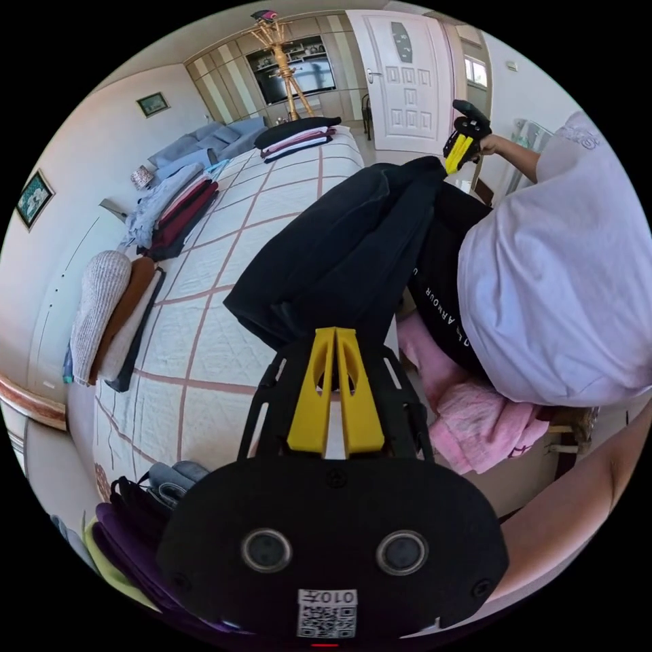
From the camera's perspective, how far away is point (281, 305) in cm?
23.0

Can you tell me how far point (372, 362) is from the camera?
3.75 inches

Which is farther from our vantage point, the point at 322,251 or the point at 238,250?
the point at 238,250

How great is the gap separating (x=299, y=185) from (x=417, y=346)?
539 mm

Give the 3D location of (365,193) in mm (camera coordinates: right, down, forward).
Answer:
(73, -266, 303)

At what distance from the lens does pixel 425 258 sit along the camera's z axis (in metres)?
0.34

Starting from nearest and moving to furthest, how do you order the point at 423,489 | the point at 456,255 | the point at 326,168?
the point at 423,489, the point at 456,255, the point at 326,168

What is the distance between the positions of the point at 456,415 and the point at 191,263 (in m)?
0.71

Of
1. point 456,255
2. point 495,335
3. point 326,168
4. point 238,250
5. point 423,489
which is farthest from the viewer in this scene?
point 326,168

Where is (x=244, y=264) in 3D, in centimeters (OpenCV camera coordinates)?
(-16.7, -13.7, 34.7)

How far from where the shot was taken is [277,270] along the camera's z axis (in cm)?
24.9

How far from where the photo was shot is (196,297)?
1.152 ft

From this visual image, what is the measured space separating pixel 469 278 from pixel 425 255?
127 mm

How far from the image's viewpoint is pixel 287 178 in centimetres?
47.6

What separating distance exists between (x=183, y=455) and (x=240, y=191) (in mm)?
769

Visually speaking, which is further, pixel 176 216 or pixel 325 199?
pixel 176 216

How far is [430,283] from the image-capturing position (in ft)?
1.08

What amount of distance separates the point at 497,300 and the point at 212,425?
452 millimetres

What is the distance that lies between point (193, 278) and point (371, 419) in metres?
0.49

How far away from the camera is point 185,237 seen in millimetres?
468

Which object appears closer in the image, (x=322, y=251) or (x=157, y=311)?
(x=322, y=251)

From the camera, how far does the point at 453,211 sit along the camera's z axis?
1.125 feet

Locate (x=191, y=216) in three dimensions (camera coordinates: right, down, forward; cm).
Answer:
(-45.7, -38.9, 46.7)
